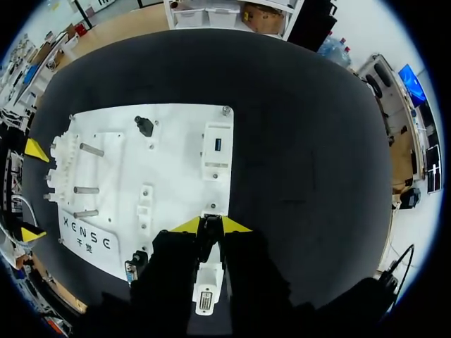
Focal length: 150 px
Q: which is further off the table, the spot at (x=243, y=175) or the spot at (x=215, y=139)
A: It's the spot at (x=215, y=139).
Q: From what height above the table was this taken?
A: The camera is at 16.3 cm.
